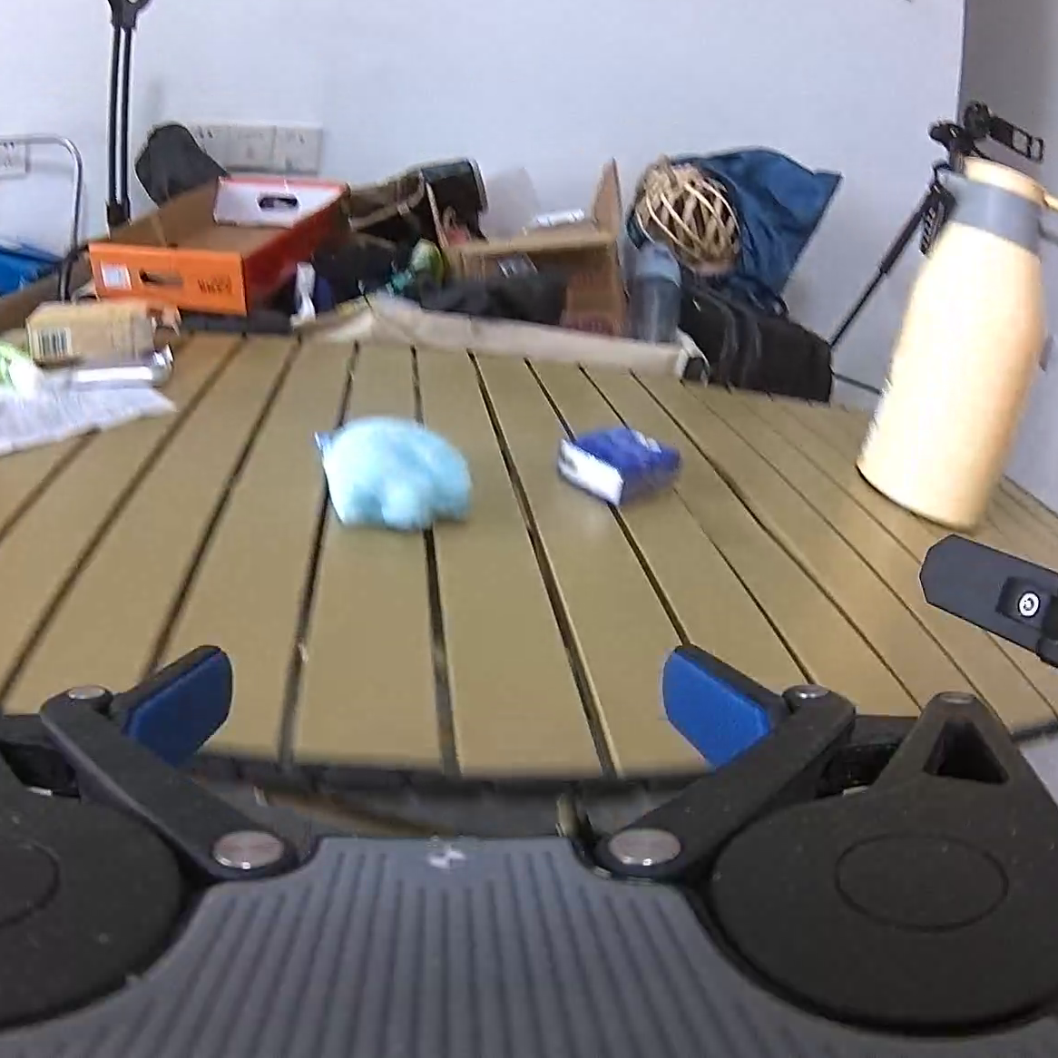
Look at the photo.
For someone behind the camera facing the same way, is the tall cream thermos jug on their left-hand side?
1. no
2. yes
1
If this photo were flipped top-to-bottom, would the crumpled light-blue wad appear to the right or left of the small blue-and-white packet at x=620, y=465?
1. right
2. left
2
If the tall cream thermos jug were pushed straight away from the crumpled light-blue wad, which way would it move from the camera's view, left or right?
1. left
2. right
2
